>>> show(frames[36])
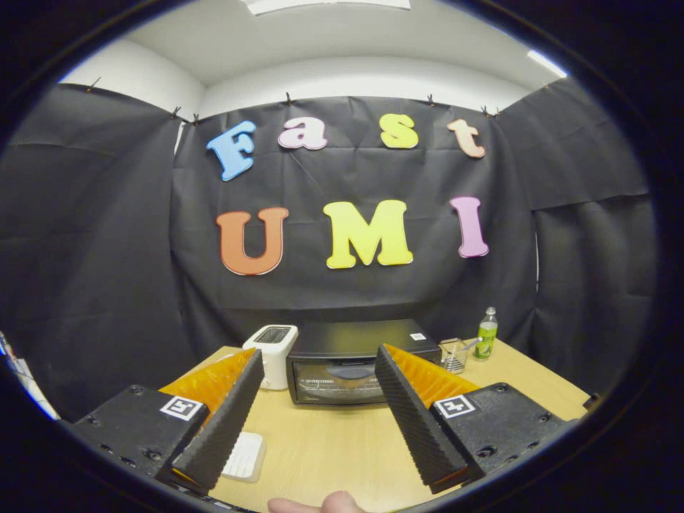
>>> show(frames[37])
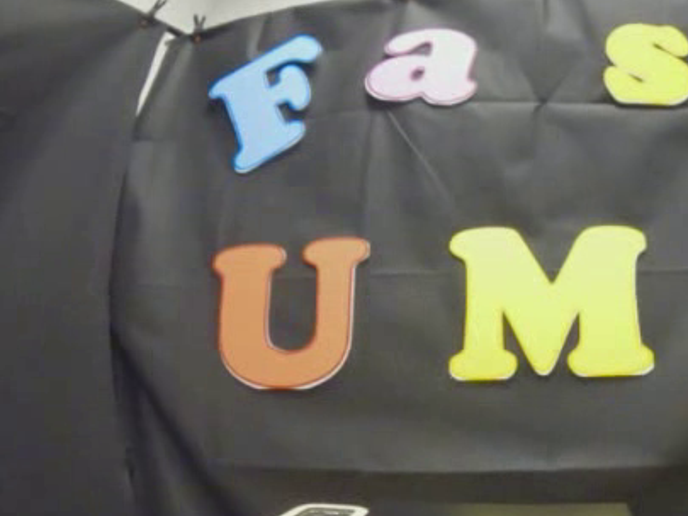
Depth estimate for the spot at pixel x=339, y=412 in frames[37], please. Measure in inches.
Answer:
approx. 36.9 in
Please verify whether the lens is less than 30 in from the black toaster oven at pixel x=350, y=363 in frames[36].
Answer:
yes
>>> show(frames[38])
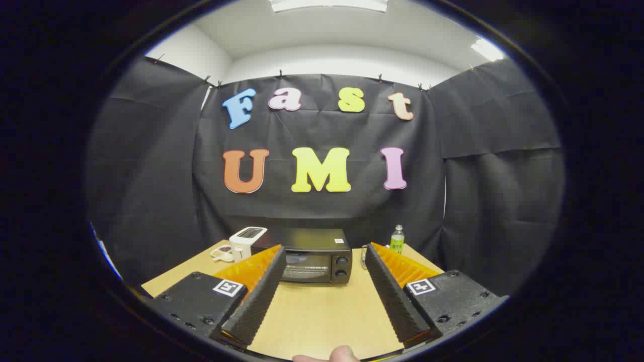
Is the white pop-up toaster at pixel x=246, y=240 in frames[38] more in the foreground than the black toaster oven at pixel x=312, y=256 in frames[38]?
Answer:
no
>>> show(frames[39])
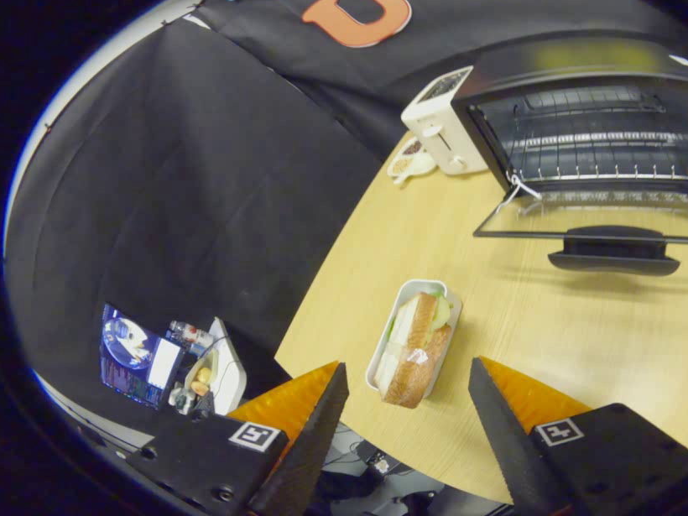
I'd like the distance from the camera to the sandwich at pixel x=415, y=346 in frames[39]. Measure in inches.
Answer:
approx. 7.4 in
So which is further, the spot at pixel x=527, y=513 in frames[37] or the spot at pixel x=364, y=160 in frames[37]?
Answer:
the spot at pixel x=364, y=160 in frames[37]
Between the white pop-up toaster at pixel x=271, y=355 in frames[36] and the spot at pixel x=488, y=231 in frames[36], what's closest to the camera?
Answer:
the white pop-up toaster at pixel x=271, y=355 in frames[36]
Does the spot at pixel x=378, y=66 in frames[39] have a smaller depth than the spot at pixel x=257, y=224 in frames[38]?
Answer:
yes
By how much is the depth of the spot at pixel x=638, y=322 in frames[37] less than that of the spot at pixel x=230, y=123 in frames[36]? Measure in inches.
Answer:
6.0 in
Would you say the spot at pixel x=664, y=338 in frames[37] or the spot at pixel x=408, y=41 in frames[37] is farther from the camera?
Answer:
the spot at pixel x=408, y=41 in frames[37]
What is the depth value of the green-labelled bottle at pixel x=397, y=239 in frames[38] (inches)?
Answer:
approx. 24.9 in
